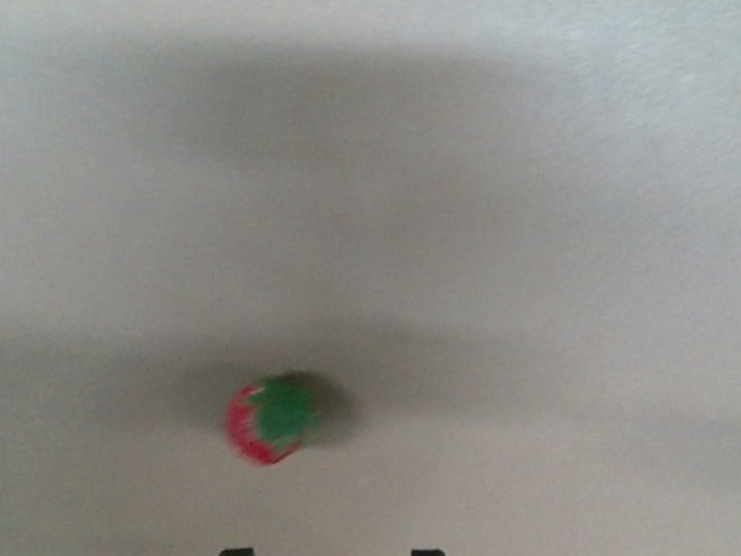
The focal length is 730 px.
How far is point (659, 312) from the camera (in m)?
0.256
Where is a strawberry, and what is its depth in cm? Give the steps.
Position in the image: (272, 414)
Opposite edges: (232, 444), (312, 390)
Span in the image = sqrt((312 - 232)^2 + (444 - 390)^2) = 97 px
Real span ≈ 3.7 cm
Distance from the camera = focal length * real span / span in the image = 730 * 3.7 / 97 = 27.8 cm
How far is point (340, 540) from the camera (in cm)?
30.2
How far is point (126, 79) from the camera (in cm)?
24.9
